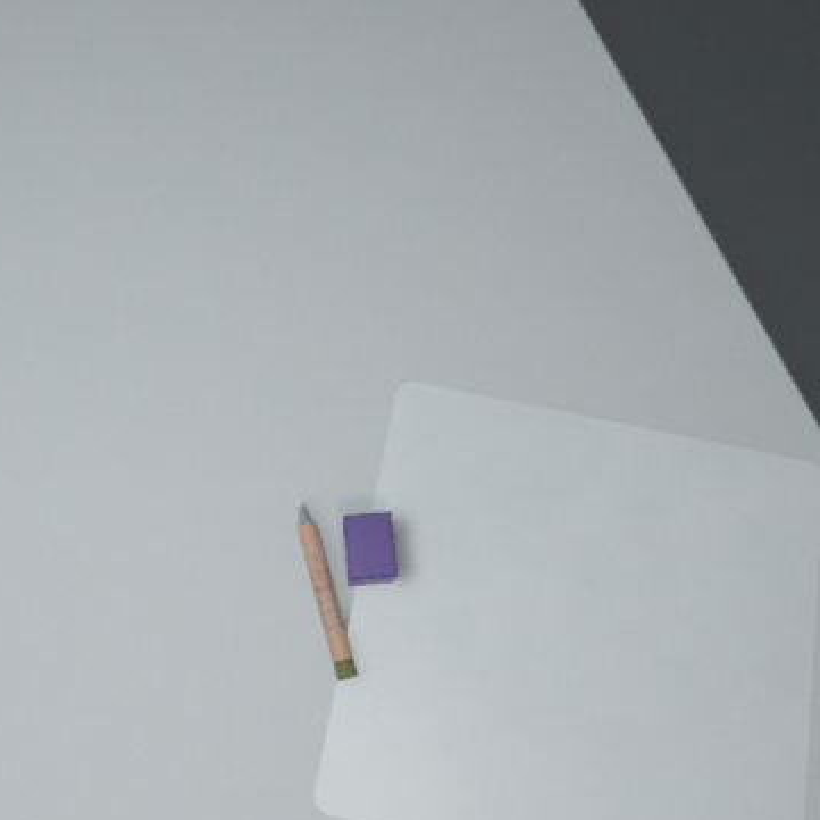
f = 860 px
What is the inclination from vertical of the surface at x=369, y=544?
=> 90 degrees
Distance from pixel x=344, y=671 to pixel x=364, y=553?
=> 7 centimetres
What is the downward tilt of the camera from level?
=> 73 degrees
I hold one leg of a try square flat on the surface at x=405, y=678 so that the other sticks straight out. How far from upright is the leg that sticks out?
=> 0 degrees
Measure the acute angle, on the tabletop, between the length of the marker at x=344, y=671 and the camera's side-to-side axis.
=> 73 degrees
